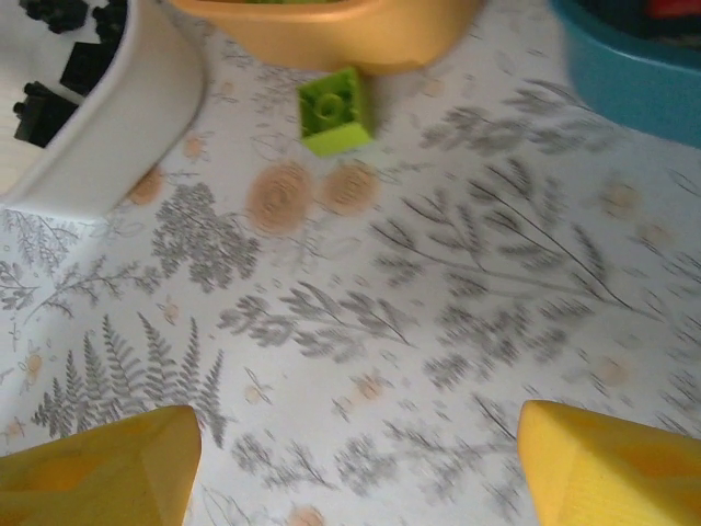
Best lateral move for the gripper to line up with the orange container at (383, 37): right.
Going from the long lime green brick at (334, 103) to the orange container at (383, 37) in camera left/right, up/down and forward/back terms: 2.2 centimetres right, 1.7 centimetres up and 2.9 centimetres back.
